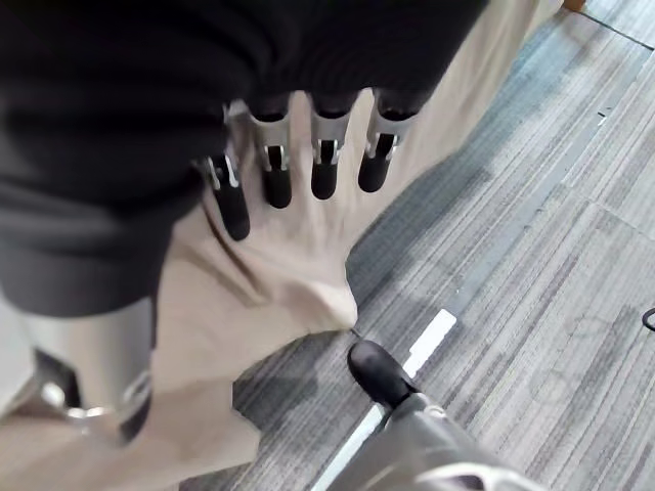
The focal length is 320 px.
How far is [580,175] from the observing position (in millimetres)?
664

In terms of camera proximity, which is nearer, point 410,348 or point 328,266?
point 328,266

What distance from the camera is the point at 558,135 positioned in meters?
0.70

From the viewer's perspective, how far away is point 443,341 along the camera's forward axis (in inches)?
22.79

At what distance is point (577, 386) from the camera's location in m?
0.55

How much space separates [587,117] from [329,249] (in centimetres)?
78.7

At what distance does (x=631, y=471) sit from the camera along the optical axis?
0.51 metres

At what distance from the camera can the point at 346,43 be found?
0.06 meters

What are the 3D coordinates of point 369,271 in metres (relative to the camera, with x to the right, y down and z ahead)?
(0.097, 0.015, 0.621)

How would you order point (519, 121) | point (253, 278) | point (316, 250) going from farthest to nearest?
point (519, 121)
point (316, 250)
point (253, 278)

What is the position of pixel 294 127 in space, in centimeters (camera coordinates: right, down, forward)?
(-1.5, -7.8, 18.4)

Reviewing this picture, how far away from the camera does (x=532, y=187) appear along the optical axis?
659 millimetres

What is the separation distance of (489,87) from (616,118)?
552mm

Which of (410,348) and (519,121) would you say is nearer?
(410,348)

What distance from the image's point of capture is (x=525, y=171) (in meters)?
0.67

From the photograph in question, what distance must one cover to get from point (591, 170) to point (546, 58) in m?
0.31

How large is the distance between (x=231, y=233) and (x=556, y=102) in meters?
0.87

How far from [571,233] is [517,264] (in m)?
0.13

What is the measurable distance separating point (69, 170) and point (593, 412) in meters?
0.75

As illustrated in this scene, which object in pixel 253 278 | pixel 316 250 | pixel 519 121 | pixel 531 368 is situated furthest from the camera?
pixel 519 121

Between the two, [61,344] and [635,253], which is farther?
[635,253]

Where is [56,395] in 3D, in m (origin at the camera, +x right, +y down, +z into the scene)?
(-0.055, 0.028, 0.067)

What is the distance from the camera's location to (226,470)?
1.768 ft
